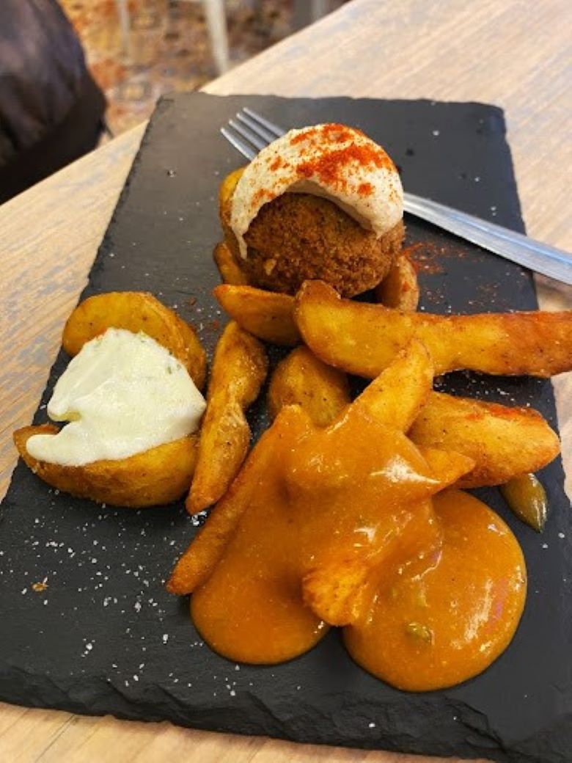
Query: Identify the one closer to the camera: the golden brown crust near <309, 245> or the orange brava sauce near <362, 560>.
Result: the orange brava sauce
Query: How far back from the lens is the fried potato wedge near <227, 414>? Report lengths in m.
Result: 0.458 m
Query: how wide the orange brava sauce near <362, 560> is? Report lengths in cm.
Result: 10.0 cm
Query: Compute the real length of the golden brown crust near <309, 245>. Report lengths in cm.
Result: 6.8 cm
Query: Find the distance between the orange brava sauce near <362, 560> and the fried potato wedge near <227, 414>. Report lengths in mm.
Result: 82 mm
